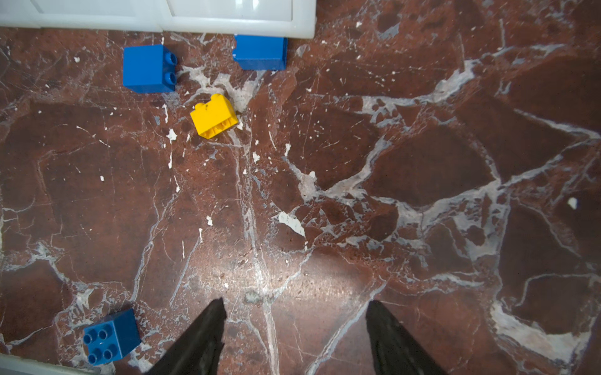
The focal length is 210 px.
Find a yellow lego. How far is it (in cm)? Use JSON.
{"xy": [213, 116], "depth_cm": 17.2}
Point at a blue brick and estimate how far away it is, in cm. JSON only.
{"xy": [259, 52], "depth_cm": 16.6}
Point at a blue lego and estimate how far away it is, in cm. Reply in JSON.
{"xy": [111, 337], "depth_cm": 18.2}
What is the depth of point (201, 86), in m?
0.19
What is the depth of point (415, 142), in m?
0.17
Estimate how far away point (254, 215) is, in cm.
18.4
